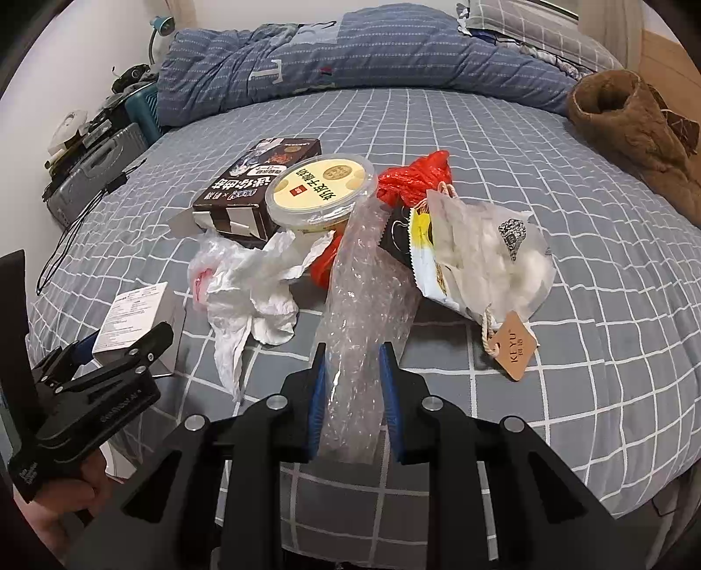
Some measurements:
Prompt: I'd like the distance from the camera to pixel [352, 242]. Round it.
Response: 16 centimetres

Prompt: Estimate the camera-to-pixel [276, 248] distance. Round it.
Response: 16 centimetres

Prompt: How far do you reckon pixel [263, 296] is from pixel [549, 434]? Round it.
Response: 20 centimetres

